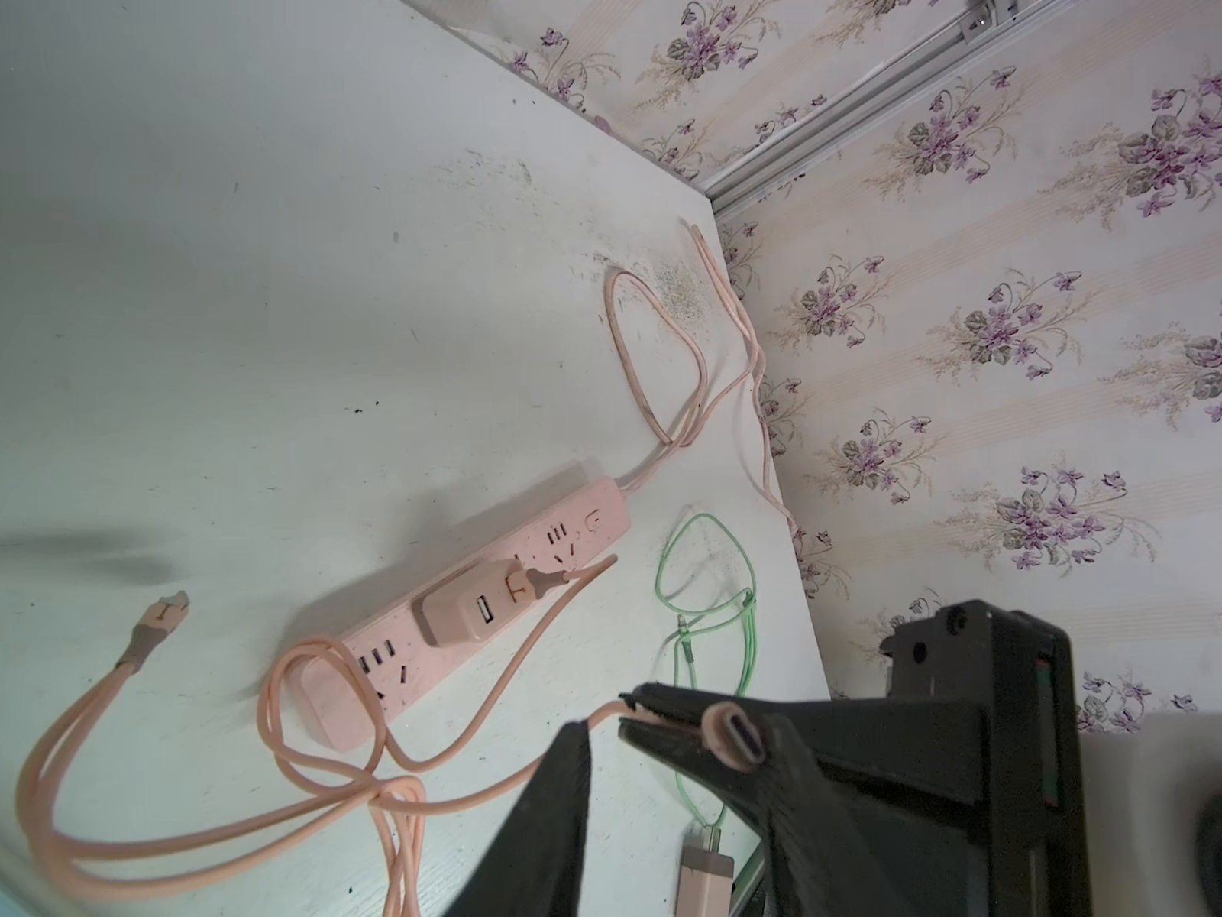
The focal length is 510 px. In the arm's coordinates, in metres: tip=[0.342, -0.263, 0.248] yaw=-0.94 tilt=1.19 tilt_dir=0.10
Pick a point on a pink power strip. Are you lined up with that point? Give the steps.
Pink power strip: pixel (587, 517)
Where the gripper would land if lowered straight down: (270, 732)
Gap right in the image ≈ 0.152 m
Gap up in the image ≈ 0.128 m
Image right, in the arm's axes = (cos(yaw), sin(yaw)) = (cos(-0.94), sin(-0.94)) = (0.590, -0.808)
Image up, in the arm's axes = (-sin(yaw), cos(yaw)) = (0.808, 0.590)
Move = gap right * image right + gap up * image up = 0.152 * (0.590, -0.808) + 0.128 * (0.808, 0.590) = (0.193, -0.047) m
New position = tip + move = (0.342, -0.263) + (0.193, -0.047) = (0.535, -0.310) m
Distance to move = sqrt(0.193^2 + (-0.047)^2) = 0.199 m
Lined up (within 0.02 m)? 0.199 >= 0.02, so no
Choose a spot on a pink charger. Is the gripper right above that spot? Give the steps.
Pink charger: pixel (470, 616)
Where the gripper would land if lowered straight down: (270, 732)
Gap right in the image ≈ 0.048 m
Gap up in the image ≈ 0.045 m
Image right, in the arm's axes = (cos(yaw), sin(yaw)) = (cos(-0.94), sin(-0.94)) = (0.590, -0.808)
Image up, in the arm's axes = (-sin(yaw), cos(yaw)) = (0.808, 0.590)
Move = gap right * image right + gap up * image up = 0.048 * (0.590, -0.808) + 0.045 * (0.808, 0.590) = (0.065, -0.012) m
New position = tip + move = (0.342, -0.263) + (0.065, -0.012) = (0.407, -0.275) m
Distance to move = sqrt(0.065^2 + (-0.012)^2) = 0.066 m
Lined up (within 0.02 m)? 0.066 >= 0.02, so no
